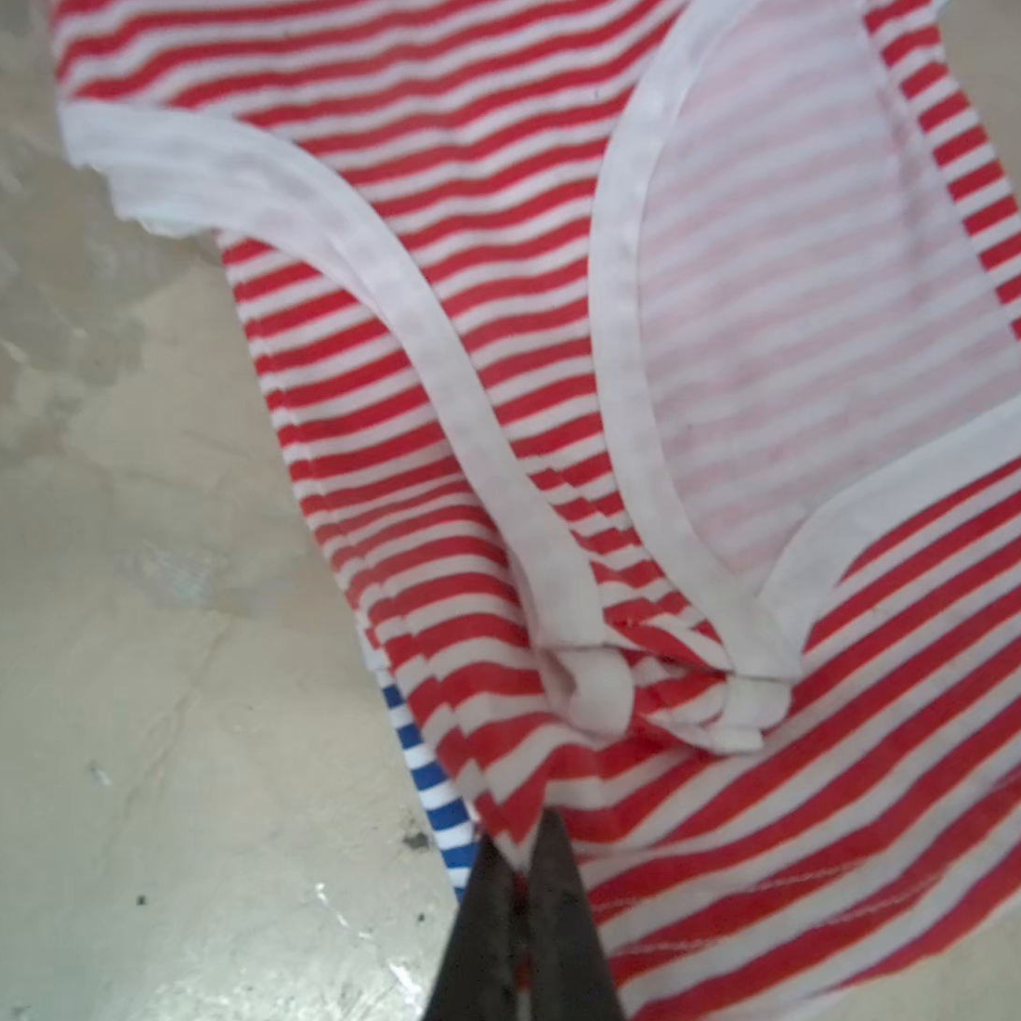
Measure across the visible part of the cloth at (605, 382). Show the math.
Actual size ≈ 20.4 cm
Opposite edges: (325, 552), (992, 150)
Size in the image = √((992 − 325)² + (552 − 150)²) = 779 px
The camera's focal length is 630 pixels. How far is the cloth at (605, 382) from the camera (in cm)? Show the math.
Distance from the camera = focal length × actual size ÷ size in the image = 630 × 20.4 ÷ 779 = 16.5 cm
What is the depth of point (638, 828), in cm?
14.0
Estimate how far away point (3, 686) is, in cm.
15.2
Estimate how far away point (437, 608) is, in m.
0.133
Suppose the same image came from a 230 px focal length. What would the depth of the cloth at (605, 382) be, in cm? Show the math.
Distance from the camera = focal length × actual size ÷ size in the image = 230 × 20.4 ÷ 779 = 6.0 cm
